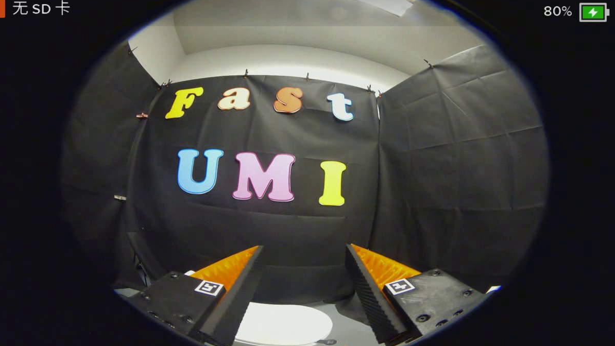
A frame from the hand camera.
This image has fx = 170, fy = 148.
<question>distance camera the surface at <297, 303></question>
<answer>~80.6 cm</answer>
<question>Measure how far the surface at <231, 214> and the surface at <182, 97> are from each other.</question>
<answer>~114.4 cm</answer>
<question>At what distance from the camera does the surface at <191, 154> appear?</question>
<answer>~87.3 cm</answer>
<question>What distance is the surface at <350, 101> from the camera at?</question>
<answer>~114.8 cm</answer>
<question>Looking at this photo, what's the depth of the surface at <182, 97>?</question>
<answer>~94.2 cm</answer>
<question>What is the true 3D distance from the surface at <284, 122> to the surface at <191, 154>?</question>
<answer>~64.3 cm</answer>
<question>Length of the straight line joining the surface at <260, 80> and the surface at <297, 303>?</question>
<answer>~189.8 cm</answer>
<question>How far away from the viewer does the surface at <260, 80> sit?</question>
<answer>~110.7 cm</answer>
